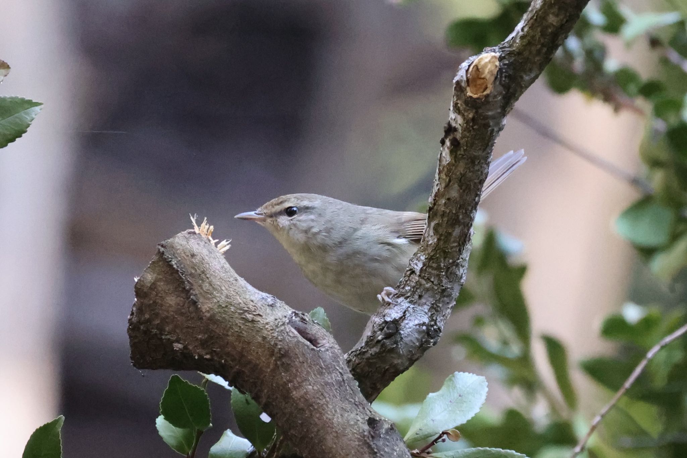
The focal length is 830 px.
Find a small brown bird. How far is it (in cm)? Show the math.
Pixel: (354, 240)
Endpoints: (290, 253), (523, 162)
Size in pixels = √((523 - 290)² + (253 - 162)²) = 250 px
True size ≈ 12.6 cm
Depth = focal length × true size / size in pixels = 830 × 12.6 / 250 = 41.8 cm
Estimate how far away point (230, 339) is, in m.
0.27
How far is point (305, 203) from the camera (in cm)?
41.9
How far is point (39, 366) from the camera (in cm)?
41.7
